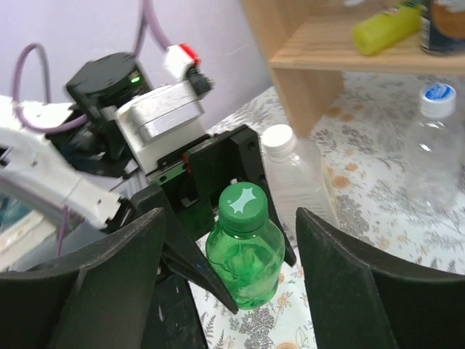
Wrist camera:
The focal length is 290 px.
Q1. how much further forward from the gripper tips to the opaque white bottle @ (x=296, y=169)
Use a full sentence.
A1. In the pointing direction, the distance still to close between the jaws and the opaque white bottle @ (x=296, y=169) is 157 mm.

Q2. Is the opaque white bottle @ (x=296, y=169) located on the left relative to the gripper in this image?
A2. No

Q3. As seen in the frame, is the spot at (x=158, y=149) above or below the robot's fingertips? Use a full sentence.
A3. In the frame, the spot at (x=158, y=149) is above the robot's fingertips.

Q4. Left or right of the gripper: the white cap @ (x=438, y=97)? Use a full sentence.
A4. To line up with the white cap @ (x=438, y=97), the gripper must shift right.

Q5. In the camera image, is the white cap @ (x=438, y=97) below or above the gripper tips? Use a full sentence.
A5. In the camera image, the white cap @ (x=438, y=97) is above the gripper tips.

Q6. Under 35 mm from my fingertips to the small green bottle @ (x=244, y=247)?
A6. No

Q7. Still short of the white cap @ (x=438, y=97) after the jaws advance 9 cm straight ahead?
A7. Yes

